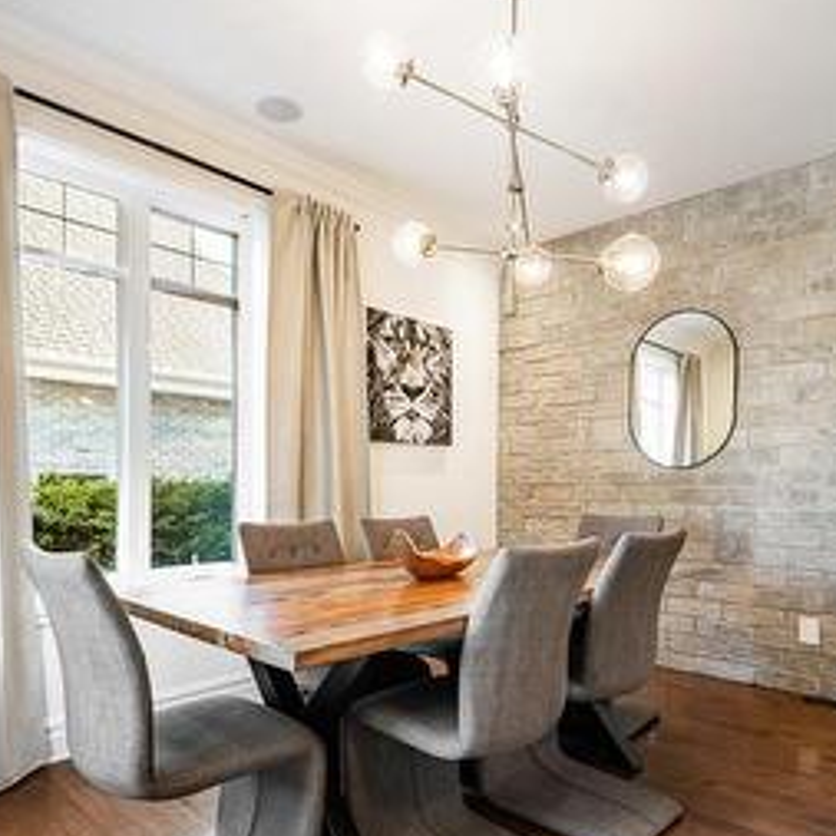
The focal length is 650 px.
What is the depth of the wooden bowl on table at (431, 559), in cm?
211.7
